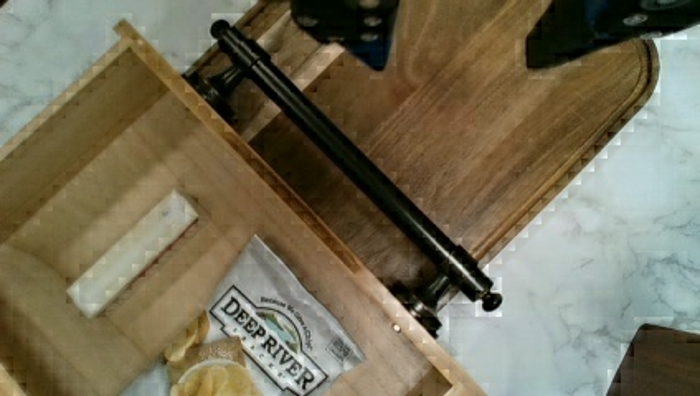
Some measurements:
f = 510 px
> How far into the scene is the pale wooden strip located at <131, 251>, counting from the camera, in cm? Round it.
Roughly 40 centimeters.
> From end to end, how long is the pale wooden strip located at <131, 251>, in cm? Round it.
I'd guess 11 centimeters.
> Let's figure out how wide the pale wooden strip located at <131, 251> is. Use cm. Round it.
Approximately 3 centimeters.
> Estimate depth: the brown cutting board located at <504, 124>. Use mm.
About 445 millimeters.
